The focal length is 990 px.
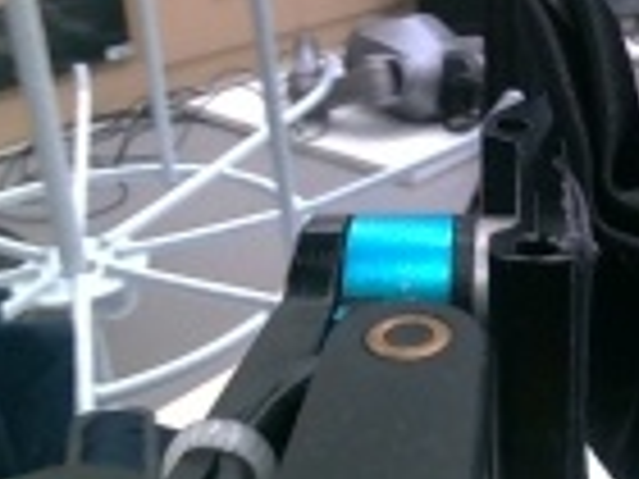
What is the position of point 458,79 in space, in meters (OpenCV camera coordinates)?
(0.353, -0.404, 2.482)

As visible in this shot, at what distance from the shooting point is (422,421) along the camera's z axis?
0.065 meters

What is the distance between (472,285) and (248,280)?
1.942 metres

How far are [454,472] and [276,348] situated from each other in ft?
0.084

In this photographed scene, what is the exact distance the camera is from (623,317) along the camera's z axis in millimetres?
90

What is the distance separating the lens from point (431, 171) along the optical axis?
2344mm

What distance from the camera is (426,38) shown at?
8.186 ft

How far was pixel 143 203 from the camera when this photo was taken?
2.352 metres

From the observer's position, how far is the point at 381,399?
0.221 ft

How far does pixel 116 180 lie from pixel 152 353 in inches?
29.47

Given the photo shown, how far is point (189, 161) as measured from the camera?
99.48 inches

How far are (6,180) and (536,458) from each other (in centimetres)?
258.8

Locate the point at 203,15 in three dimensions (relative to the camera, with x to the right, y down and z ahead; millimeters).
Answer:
(-331, -659, 2978)

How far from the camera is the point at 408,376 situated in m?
0.069

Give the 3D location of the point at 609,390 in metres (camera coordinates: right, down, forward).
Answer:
(0.027, 0.014, 0.092)

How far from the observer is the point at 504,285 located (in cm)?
8.2
